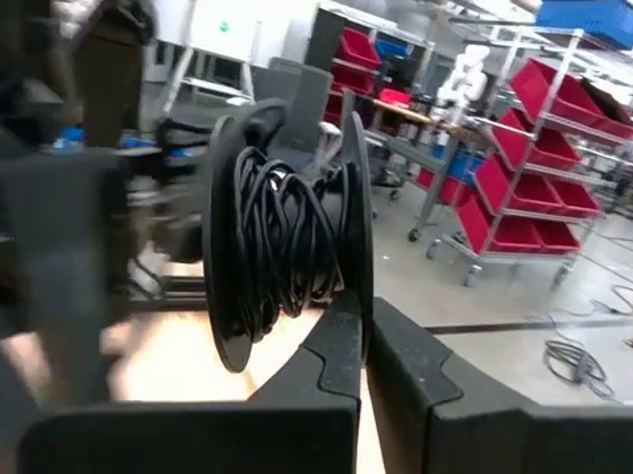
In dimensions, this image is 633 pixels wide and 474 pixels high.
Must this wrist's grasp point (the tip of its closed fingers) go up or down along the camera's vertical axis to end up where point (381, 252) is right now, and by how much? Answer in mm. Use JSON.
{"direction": "down", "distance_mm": 94}

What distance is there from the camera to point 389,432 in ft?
0.26

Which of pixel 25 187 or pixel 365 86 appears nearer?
pixel 25 187

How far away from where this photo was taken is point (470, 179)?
125.53 inches

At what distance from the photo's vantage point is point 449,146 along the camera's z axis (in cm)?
335.5

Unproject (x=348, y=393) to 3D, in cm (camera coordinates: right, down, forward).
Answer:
(0.5, 2.2, 6.0)

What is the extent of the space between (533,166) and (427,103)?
56.66 inches

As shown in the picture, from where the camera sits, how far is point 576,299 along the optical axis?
3299 mm

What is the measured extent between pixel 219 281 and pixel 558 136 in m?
3.32

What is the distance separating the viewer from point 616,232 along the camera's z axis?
532.2cm

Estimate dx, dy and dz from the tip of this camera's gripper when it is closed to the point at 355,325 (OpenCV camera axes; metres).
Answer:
(-0.004, -0.001, -0.025)

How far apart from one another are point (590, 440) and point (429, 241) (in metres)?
3.72

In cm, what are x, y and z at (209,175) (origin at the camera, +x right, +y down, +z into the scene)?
(-2.6, -1.5, 10.5)

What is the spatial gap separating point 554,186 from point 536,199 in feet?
1.08

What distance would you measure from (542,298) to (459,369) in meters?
3.53

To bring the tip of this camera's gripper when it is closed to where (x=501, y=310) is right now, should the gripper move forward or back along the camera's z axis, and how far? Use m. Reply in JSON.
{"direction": "forward", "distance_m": 2.667}

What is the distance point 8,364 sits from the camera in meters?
0.08

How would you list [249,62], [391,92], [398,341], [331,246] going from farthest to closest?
[249,62]
[391,92]
[331,246]
[398,341]

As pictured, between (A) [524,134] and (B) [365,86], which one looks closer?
(A) [524,134]

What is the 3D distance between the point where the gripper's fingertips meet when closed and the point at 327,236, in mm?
21

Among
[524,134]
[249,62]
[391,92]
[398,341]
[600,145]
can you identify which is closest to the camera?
[398,341]

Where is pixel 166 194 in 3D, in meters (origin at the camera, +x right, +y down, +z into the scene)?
(-0.051, -0.015, 0.146)

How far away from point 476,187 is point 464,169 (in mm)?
178

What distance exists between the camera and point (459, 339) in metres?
2.32

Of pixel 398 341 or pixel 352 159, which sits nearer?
pixel 398 341

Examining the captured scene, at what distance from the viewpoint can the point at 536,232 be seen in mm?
3185

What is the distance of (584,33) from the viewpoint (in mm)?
2479
